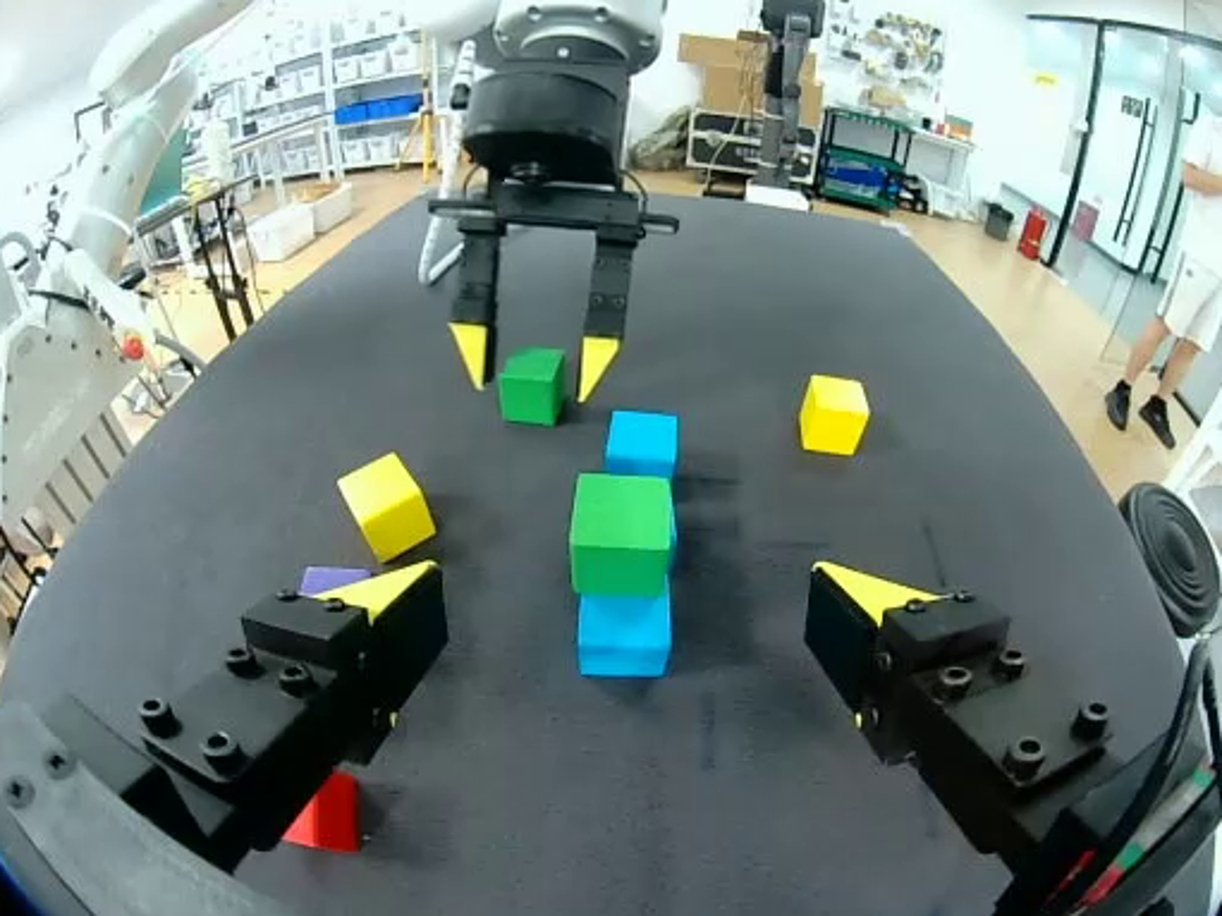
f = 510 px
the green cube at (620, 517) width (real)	3.0 cm.
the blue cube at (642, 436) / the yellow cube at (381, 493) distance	11.6 cm.
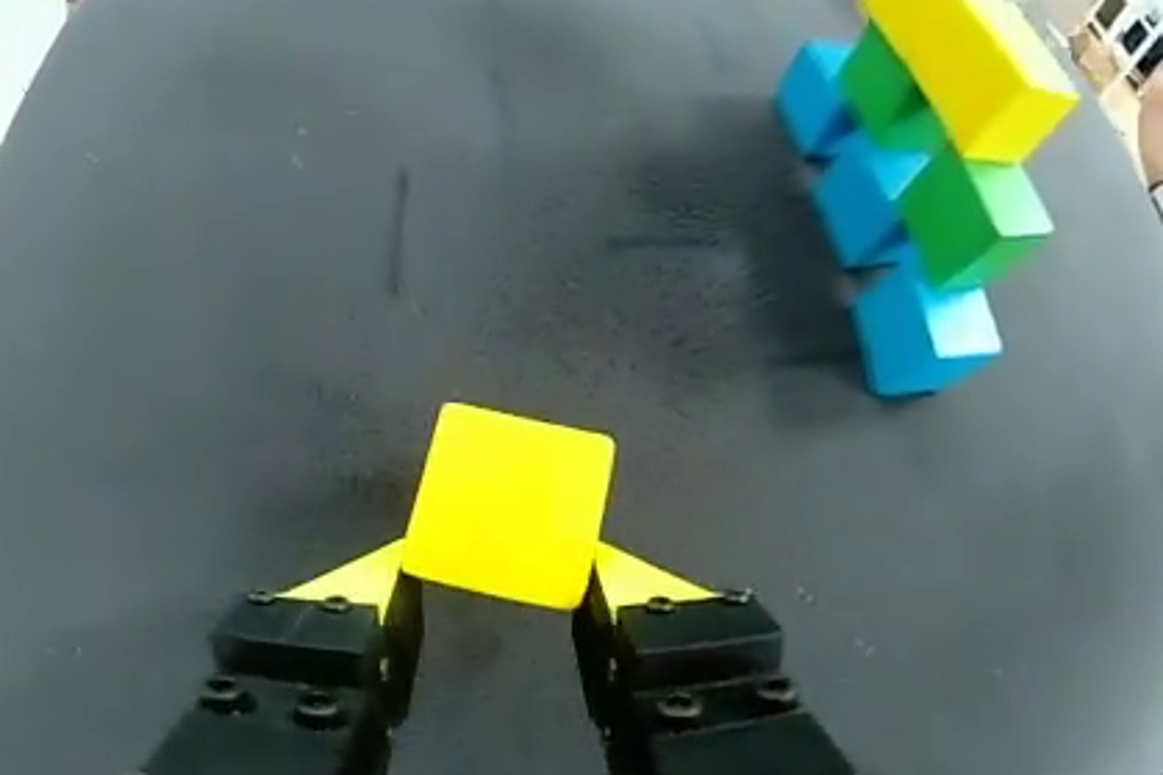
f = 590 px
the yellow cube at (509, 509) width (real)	3.1 cm.
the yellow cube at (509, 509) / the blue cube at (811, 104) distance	16.7 cm.
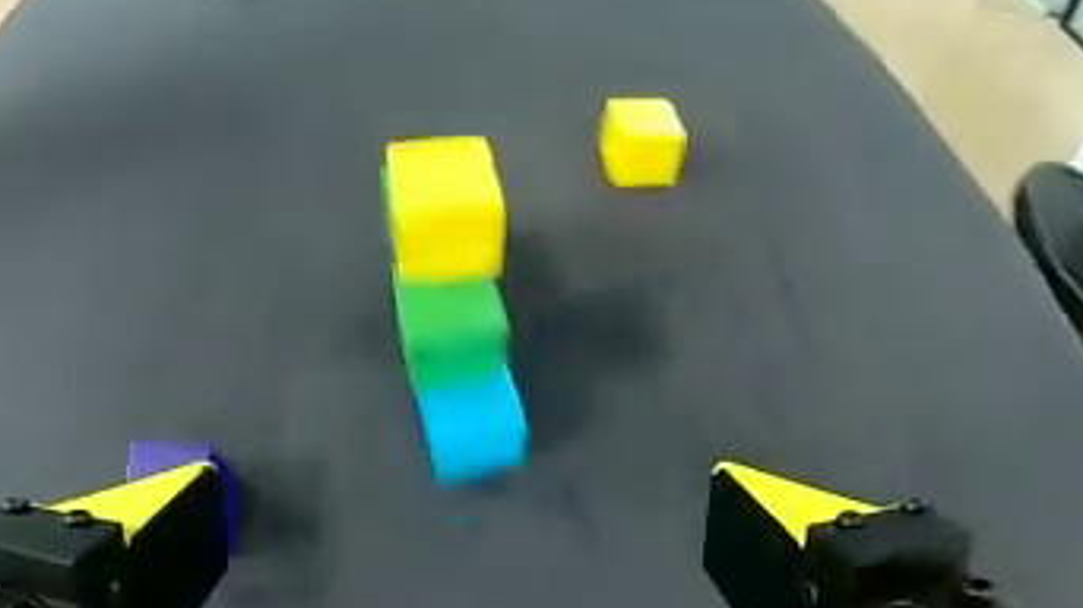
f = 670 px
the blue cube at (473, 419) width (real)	3.1 cm.
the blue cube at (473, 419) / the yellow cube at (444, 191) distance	7.3 cm.
